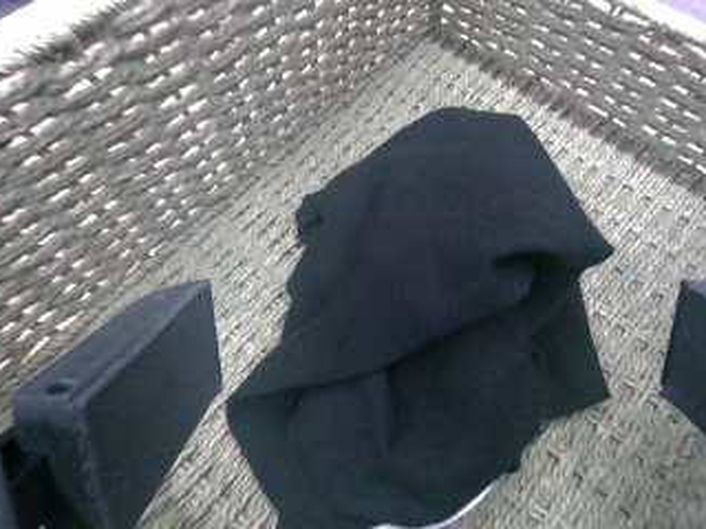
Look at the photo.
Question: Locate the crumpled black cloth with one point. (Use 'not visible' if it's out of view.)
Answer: (x=440, y=320)

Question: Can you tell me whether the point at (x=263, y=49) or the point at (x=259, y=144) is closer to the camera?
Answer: the point at (x=263, y=49)

